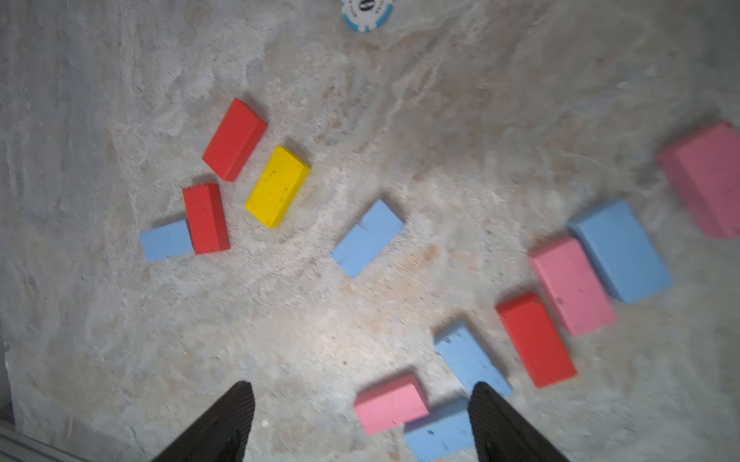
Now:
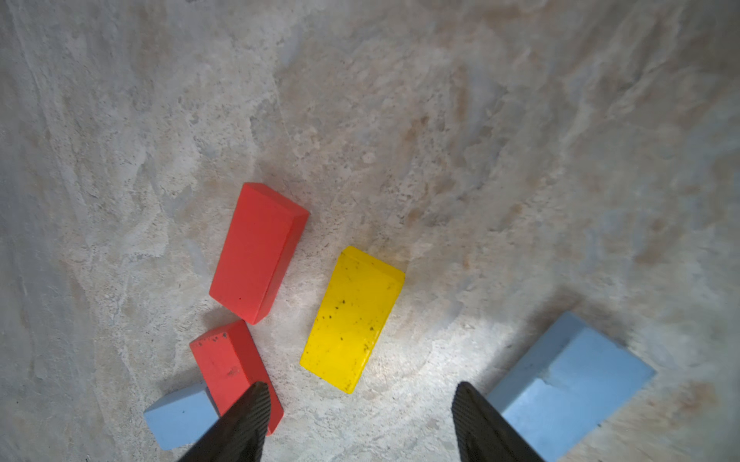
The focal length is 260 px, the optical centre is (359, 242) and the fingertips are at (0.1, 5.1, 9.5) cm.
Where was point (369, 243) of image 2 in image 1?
[296, 149]
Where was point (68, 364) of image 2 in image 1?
[89, 202]
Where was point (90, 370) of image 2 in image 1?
[104, 208]
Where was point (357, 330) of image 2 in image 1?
[278, 189]
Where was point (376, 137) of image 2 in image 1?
[308, 91]
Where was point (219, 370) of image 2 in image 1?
[197, 206]
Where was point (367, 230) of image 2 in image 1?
[296, 141]
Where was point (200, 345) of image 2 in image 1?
[189, 189]
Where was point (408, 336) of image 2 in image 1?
[307, 206]
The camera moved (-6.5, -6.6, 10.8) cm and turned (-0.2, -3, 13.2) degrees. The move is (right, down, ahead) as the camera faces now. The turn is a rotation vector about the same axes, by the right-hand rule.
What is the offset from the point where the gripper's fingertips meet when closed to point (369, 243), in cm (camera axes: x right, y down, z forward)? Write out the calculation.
In image 1: (296, 149)
Lens distortion: small, but non-square pixels can throw off triangulation
Estimated depth: about 12.6 cm
Right of the camera = (x - centre x) * depth / focal length = (369 - 359) * 12.6 / 260 = 0.5 cm
Down from the camera = (y - centre y) * depth / focal length = (243 - 242) * 12.6 / 260 = 0.0 cm
From the fingertips = (right, down, depth) - fingertips = (0.5, 0.0, 12.6) - (0.1, 5.1, 9.5) = (0.4, -5.1, 3.1) cm
Between the fingers? no
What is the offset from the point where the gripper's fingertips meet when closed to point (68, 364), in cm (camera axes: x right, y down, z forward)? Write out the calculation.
In image 1: (89, 202)
Lens distortion: small, but non-square pixels can throw off triangulation
Estimated depth: about 20.9 cm
Right of the camera: about -23.5 cm
Down from the camera: about 9.1 cm
From the fingertips = (right, down, depth) - fingertips = (-23.5, 9.1, 20.9) - (0.1, 5.1, 9.5) = (-23.6, 4.0, 11.4) cm
Between the fingers? no
